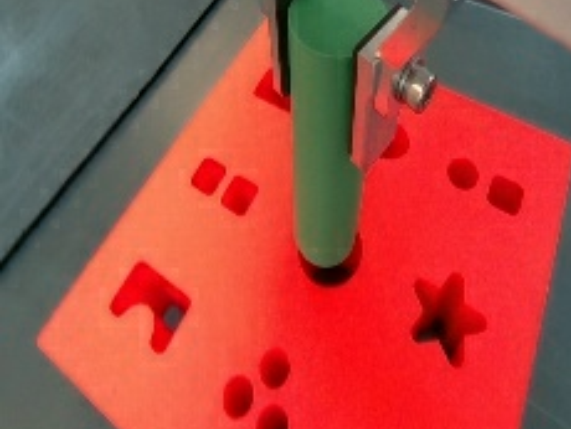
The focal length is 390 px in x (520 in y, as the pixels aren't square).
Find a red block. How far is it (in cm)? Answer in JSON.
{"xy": [199, 328], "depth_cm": 20.0}
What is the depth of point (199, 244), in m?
0.222
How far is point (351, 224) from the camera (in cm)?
17.5
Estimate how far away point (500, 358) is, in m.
0.182
